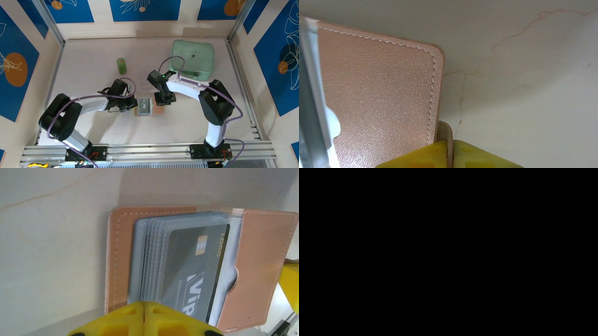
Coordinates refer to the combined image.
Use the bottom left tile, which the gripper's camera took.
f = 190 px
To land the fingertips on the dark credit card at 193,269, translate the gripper 25 millimetres to the right, 14 millimetres up and 15 millimetres forward.
